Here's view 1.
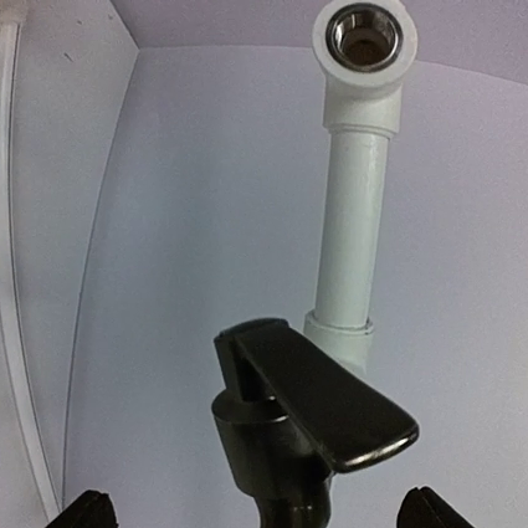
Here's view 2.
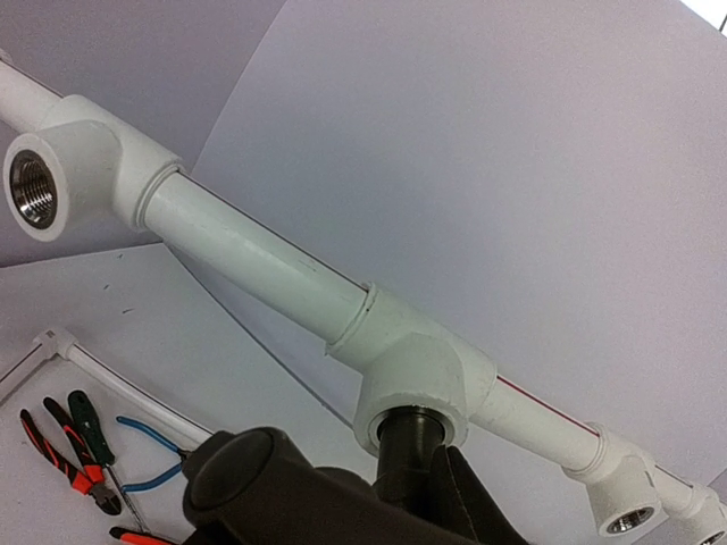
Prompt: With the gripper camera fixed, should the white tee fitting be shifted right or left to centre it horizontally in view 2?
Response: Left.

